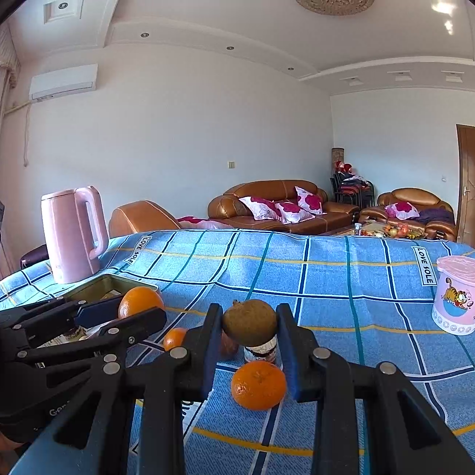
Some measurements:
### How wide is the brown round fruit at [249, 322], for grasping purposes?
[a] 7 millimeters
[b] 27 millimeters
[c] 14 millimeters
[b] 27 millimeters

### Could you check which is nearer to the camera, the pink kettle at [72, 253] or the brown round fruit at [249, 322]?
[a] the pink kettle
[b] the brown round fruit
[b] the brown round fruit

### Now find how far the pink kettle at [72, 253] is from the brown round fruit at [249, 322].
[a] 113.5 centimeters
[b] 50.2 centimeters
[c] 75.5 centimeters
[b] 50.2 centimeters

